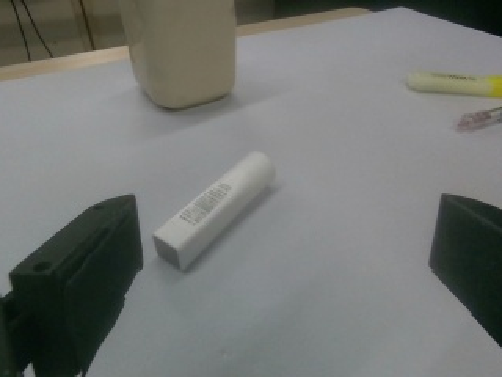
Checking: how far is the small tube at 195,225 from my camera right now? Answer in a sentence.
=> The small tube at 195,225 lies at roughly 7.2in from the camera.
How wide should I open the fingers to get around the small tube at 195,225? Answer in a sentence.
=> In reality, the small tube at 195,225 is 0.9in wide.
